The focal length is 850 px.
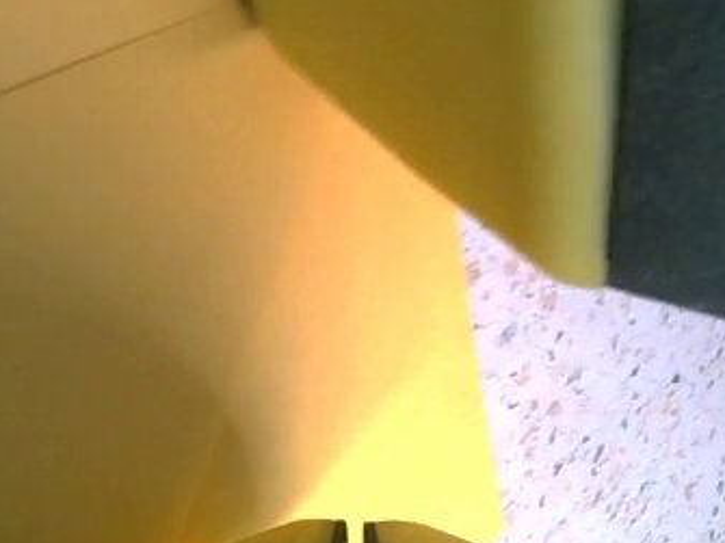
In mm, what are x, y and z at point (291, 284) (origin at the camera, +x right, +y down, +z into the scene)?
(-8, 1, 92)

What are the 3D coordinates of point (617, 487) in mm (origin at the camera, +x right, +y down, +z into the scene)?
(48, 41, 160)

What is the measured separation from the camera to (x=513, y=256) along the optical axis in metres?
0.118

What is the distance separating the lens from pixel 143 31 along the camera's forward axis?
0.072 metres

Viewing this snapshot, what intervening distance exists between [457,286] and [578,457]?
0.173 feet

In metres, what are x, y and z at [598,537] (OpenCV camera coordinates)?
(0.045, 0.050, 0.161)

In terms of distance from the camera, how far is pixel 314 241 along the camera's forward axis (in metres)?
0.092

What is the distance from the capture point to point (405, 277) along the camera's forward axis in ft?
0.342

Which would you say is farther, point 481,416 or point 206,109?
point 481,416

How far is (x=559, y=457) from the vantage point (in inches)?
5.60

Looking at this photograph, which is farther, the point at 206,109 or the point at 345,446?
the point at 345,446

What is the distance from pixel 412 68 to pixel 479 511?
87 millimetres

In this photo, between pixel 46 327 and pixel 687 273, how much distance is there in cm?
5.3

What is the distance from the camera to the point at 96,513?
0.082 metres

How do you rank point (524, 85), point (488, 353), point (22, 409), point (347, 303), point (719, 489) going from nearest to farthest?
1. point (524, 85)
2. point (22, 409)
3. point (347, 303)
4. point (488, 353)
5. point (719, 489)

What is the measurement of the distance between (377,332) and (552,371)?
4.2 centimetres

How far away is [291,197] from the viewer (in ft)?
0.289

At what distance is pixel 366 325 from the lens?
102 mm

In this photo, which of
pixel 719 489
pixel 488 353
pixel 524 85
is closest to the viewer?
pixel 524 85

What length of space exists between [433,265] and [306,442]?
0.027m

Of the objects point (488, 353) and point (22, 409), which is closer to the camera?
point (22, 409)

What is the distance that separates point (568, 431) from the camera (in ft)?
0.465

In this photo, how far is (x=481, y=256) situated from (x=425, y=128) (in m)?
0.049
